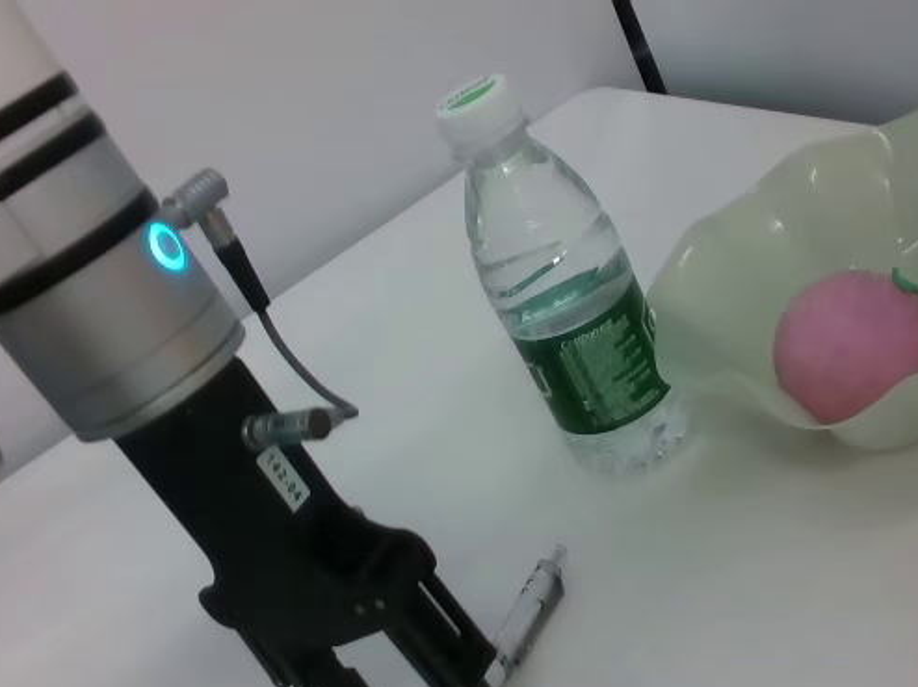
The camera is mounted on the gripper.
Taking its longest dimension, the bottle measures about 179 millimetres.
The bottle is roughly 57 millimetres across.
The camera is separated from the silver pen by 446 millimetres.
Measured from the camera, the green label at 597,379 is 468 millimetres away.
